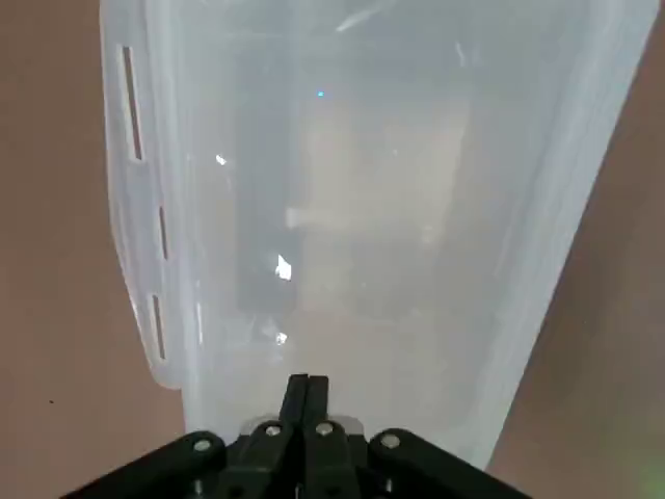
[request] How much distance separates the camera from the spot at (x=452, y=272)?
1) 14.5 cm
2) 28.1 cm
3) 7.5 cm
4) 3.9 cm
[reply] 2)
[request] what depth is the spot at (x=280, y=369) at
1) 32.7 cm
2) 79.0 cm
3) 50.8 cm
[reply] 1)
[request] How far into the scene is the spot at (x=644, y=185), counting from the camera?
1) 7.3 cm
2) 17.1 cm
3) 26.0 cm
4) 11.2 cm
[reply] 3)
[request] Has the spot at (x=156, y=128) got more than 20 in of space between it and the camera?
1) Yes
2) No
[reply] 2)
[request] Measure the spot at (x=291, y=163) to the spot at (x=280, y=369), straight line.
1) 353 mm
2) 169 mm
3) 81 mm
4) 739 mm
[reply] 2)
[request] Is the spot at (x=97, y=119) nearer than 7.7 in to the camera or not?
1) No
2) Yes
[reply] 1)
